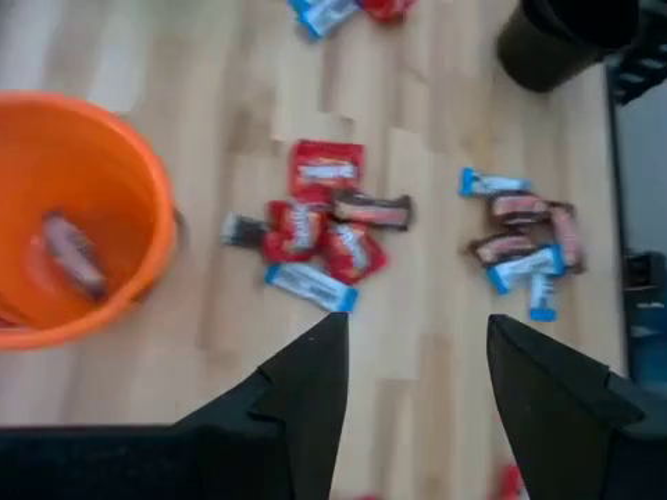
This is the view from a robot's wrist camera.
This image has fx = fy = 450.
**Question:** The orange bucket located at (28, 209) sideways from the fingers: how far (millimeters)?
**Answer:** left by 296

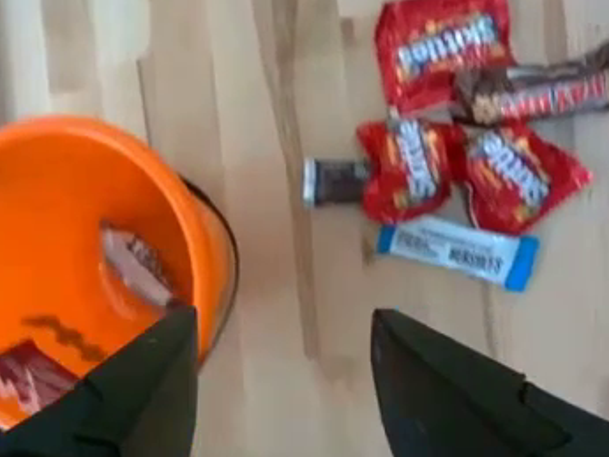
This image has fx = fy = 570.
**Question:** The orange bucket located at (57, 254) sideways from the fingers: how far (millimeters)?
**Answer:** left by 130

